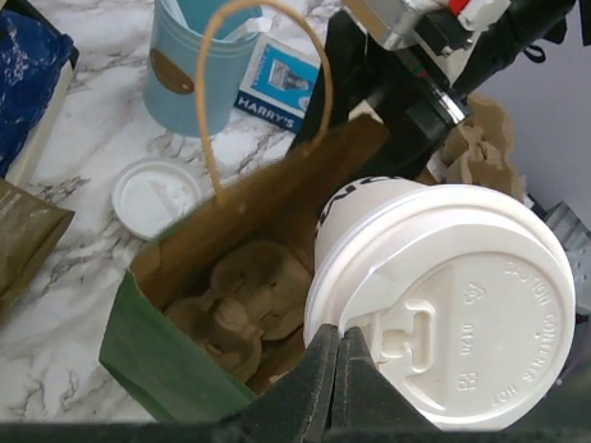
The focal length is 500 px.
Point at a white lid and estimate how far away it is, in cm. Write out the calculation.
Location: (156, 190)
Endpoints: (119, 219), (184, 170)
Size in the image = √((184 − 119)² + (219 − 170)²) = 81 px
Actual size ≈ 8.9 cm
Depth = focal length × actual size / size in the image = 500 × 8.9 / 81 = 54.9 cm
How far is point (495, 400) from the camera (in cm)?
16.6
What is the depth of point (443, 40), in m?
0.211
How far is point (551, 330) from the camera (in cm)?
16.2
